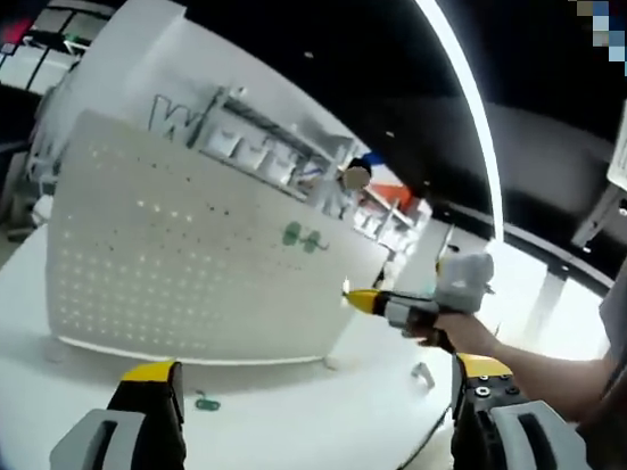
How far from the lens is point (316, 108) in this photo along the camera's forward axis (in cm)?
302.5

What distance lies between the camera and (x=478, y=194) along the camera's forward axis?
11.253 feet

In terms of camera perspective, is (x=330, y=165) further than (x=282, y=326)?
Yes

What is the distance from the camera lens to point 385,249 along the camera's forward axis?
24.89 inches

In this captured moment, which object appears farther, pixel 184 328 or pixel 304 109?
pixel 304 109

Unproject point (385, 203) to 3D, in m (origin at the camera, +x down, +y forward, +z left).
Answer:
(-0.517, 3.738, -1.144)

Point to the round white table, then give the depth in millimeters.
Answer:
[288, 448], 286 millimeters

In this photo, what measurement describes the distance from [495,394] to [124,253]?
15.71 inches

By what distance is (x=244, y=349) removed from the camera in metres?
0.459

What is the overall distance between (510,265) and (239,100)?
5494mm

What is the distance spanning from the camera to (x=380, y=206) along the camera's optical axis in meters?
3.896

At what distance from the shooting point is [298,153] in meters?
3.145

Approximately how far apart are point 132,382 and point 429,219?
19.070 feet

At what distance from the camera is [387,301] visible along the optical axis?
11.30 inches

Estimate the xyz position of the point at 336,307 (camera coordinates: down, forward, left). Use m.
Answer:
(0.184, 0.591, -0.058)

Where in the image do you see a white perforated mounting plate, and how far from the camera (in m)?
[186, 272], 0.336 m

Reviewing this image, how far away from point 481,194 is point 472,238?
5.923ft

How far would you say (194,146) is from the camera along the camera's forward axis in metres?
1.814

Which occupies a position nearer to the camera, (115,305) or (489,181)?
(115,305)
